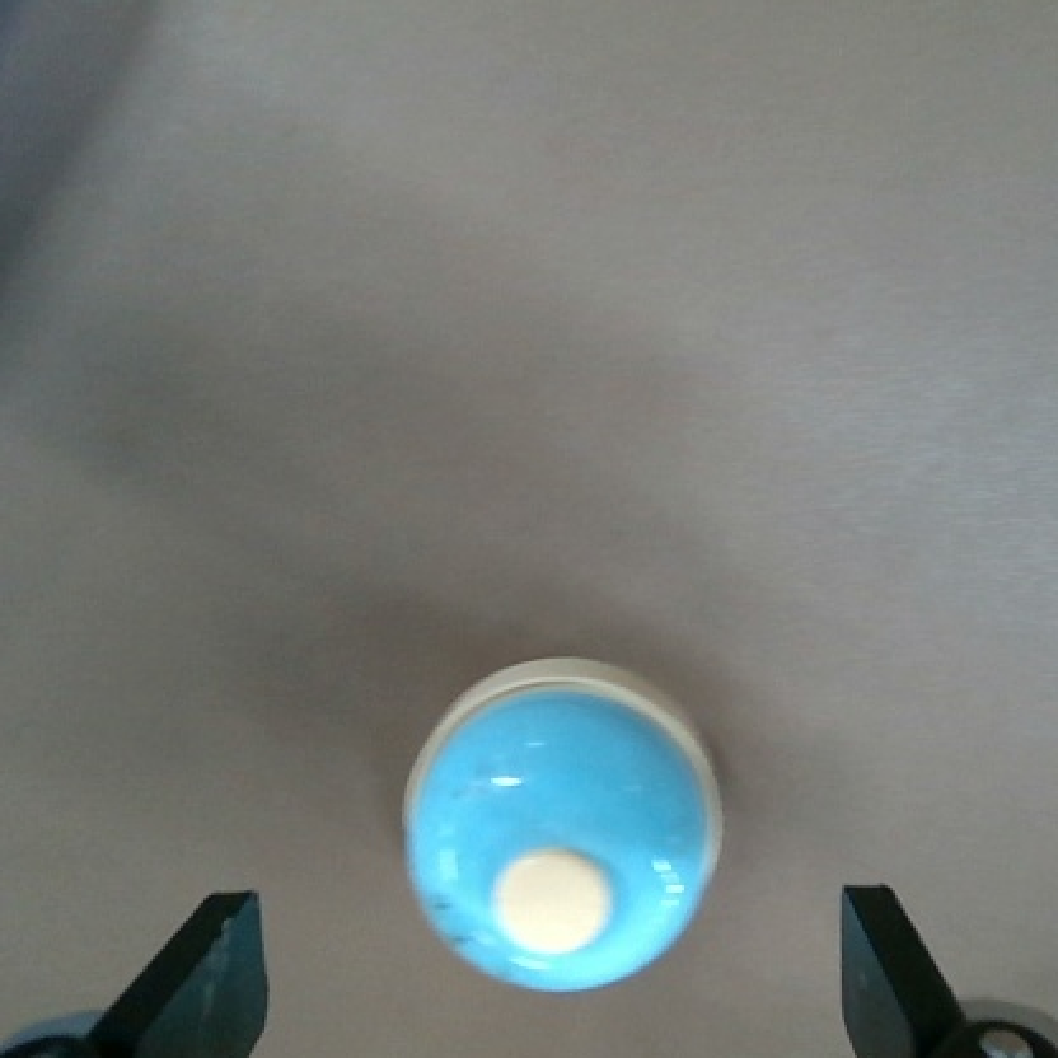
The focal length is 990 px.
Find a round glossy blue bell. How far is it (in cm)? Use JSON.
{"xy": [560, 820], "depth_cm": 17.4}
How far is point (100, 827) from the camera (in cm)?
21.7
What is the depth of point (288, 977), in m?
0.221
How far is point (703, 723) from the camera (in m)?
0.211
